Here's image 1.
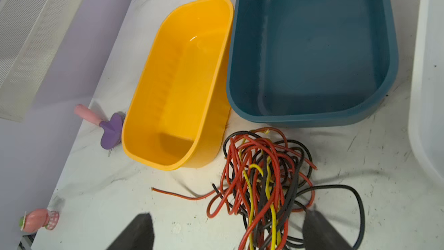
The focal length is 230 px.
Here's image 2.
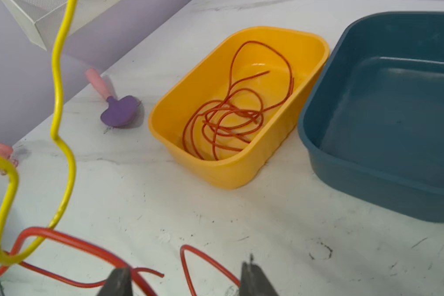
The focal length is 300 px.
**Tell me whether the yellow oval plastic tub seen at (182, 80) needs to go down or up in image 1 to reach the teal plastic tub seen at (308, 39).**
Up.

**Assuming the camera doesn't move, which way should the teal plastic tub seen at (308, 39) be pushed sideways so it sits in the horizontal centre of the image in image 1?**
Left.

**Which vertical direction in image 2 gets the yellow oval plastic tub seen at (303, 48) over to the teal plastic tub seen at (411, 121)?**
Down.

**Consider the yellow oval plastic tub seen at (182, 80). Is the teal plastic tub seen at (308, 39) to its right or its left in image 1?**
Right.

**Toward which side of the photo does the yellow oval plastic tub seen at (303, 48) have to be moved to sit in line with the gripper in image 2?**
Left.

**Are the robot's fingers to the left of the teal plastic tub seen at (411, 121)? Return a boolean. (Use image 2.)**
True

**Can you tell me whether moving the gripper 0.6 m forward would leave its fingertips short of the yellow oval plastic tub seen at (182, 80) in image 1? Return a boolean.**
False

